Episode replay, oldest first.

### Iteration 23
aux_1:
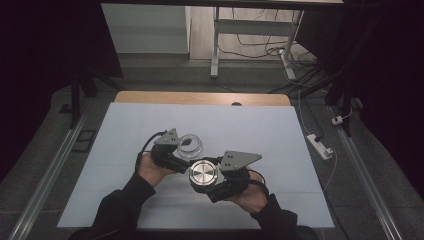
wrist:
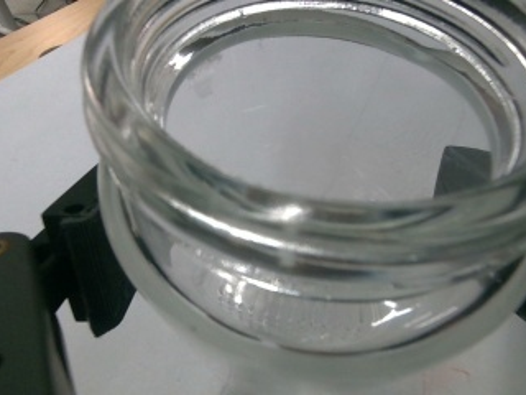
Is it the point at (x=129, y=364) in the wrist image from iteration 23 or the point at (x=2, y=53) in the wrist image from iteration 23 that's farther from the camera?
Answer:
The point at (x=2, y=53) in the wrist image from iteration 23 is further.
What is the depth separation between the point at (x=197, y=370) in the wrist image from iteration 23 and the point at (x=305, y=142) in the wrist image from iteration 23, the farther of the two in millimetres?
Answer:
49 millimetres more distance.

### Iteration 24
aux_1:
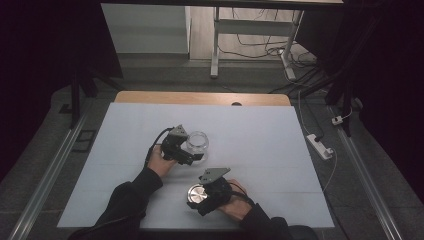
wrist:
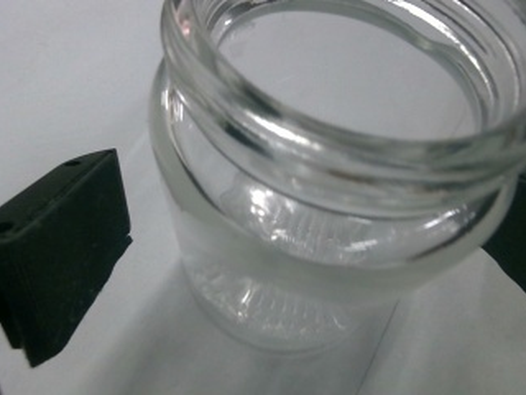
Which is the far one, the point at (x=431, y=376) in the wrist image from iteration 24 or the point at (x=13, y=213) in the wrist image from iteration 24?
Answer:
My answer is the point at (x=431, y=376) in the wrist image from iteration 24.
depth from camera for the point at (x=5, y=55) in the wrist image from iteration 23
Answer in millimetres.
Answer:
Roughly 372 millimetres from the viewpoint.
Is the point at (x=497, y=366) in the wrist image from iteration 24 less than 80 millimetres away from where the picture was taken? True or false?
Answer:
false
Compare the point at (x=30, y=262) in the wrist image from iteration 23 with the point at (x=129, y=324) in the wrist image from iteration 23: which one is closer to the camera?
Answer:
I'd say the point at (x=30, y=262) in the wrist image from iteration 23.
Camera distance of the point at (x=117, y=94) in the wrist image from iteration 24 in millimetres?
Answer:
The depth is 176 millimetres.
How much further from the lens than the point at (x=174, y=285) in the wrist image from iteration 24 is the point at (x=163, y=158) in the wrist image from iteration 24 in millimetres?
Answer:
24 millimetres more distance.
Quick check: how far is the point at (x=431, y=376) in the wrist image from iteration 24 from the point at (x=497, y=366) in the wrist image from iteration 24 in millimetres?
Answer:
Around 27 millimetres, point to point.
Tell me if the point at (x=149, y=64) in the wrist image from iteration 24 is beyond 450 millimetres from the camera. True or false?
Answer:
false
